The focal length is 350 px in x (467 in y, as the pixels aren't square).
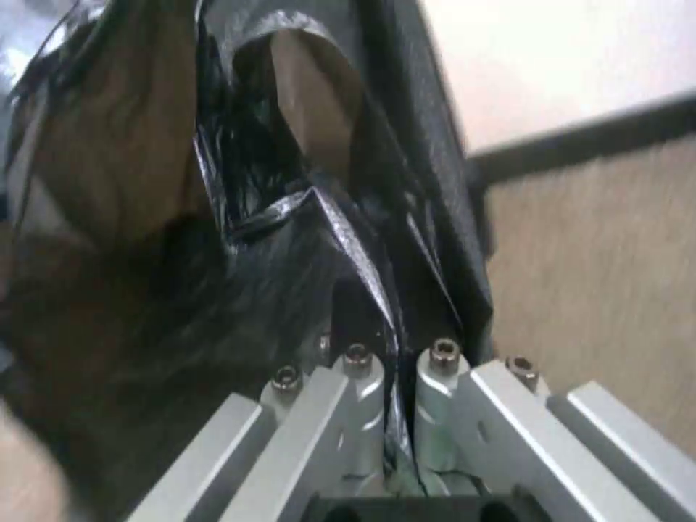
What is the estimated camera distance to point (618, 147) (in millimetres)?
488

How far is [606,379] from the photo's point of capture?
37.9 cm

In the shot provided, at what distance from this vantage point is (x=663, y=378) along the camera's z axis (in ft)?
1.195

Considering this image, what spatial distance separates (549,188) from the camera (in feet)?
1.689

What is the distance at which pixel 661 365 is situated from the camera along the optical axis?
369mm

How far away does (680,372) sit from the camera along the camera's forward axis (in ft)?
1.190

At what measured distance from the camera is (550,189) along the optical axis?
0.513m
